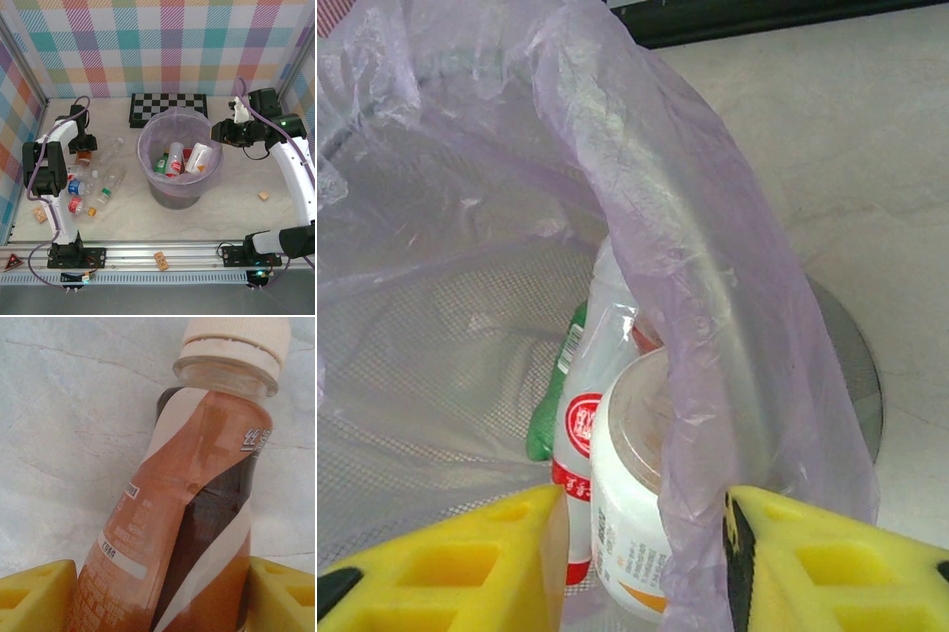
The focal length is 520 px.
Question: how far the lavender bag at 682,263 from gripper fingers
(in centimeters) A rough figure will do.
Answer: 5

